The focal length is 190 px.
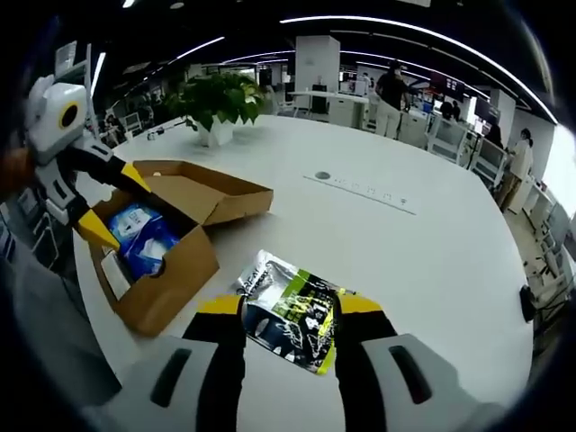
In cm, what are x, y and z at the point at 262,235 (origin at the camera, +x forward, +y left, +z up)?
(31.7, 4.5, -3.8)

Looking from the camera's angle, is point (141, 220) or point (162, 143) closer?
point (141, 220)

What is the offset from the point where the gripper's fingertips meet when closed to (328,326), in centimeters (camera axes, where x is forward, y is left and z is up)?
(7.1, -3.7, -8.3)

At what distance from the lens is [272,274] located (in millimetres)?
256

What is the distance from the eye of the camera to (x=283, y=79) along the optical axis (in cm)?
492.7

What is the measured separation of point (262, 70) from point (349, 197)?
6451 mm

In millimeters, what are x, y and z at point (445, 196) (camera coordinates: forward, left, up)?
(420, -461, 48)

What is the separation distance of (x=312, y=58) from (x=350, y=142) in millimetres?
5317

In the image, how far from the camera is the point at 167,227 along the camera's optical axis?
24.4cm

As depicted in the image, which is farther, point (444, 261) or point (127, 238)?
point (444, 261)

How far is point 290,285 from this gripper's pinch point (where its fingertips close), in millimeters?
122

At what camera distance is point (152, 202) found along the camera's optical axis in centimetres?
28.4

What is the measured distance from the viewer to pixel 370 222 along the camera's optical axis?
0.340 meters

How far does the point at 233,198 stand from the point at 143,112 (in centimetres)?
653.4

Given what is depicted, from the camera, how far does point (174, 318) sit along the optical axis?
194 mm

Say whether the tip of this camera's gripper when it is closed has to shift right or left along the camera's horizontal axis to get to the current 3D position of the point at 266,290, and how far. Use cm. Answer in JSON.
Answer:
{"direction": "left", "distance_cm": 4.1}

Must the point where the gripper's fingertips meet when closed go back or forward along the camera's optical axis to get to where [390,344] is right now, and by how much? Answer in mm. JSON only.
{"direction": "back", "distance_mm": 78}

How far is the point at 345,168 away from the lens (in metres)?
0.509

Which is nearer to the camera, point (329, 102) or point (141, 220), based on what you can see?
point (141, 220)

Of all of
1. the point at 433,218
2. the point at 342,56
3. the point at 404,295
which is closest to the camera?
the point at 404,295

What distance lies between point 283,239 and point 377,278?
162 millimetres

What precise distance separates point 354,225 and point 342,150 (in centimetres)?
37.6

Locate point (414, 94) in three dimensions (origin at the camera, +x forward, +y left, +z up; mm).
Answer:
(4077, -3892, 3664)

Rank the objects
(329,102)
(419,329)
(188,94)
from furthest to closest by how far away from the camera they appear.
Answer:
(329,102), (188,94), (419,329)

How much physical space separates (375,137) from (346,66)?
6.104 meters

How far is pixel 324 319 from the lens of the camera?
0.205 meters

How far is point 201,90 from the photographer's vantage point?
0.468 m
